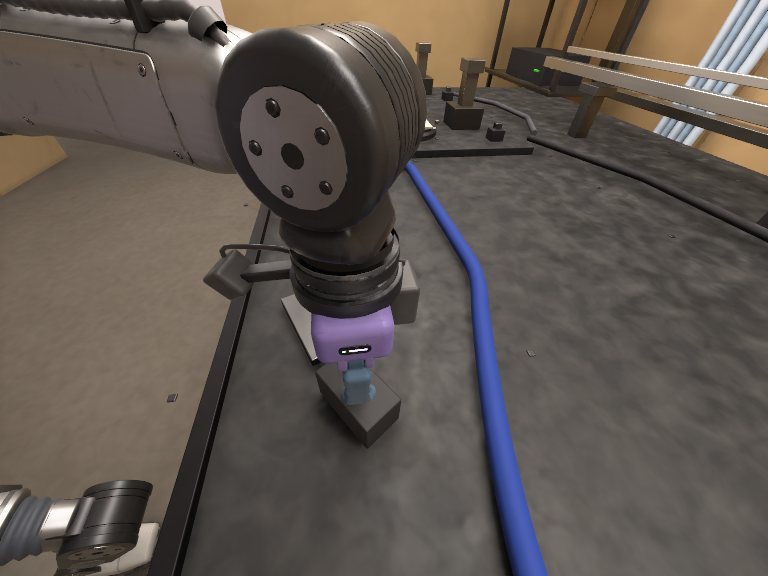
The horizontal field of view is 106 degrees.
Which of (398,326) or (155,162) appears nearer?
(398,326)

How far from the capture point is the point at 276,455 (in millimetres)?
309

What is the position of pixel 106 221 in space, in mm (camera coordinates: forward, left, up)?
(2032, 1944, 466)

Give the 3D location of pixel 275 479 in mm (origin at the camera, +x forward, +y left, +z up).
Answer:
(294, 110, -194)

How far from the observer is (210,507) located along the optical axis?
276mm

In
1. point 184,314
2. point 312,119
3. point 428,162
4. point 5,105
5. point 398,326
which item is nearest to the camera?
point 312,119

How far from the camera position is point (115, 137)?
0.140m

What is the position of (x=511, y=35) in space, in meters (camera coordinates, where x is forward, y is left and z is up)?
(2.484, -1.092, 2.162)

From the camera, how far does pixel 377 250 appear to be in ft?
0.481

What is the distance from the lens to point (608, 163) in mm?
846

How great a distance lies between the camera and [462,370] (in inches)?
15.29

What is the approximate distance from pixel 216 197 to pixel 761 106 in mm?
2767

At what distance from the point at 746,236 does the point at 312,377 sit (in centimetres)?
97.0

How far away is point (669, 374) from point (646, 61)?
111.1 centimetres

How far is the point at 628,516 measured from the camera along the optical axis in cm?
27.9

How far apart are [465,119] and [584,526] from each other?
1155 millimetres

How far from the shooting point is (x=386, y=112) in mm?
94

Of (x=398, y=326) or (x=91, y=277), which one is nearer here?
(x=398, y=326)

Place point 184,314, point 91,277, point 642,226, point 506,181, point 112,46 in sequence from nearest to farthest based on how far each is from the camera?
point 112,46
point 642,226
point 506,181
point 184,314
point 91,277

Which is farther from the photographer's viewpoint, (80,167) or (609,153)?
(80,167)

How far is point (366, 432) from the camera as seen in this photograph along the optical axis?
28.2 cm

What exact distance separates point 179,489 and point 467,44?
329.4cm

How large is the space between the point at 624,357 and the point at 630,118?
93.90 inches
